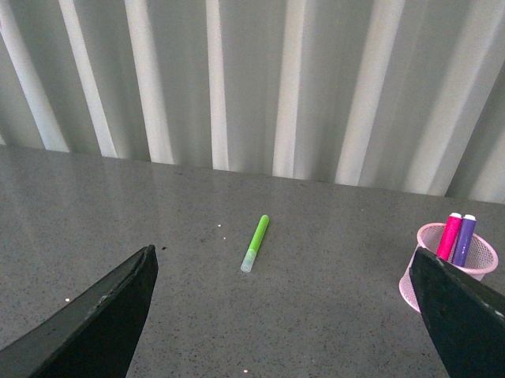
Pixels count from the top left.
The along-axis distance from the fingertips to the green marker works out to 0.29 m.
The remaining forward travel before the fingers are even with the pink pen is 0.23 m.
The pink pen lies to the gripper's right.
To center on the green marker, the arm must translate left.
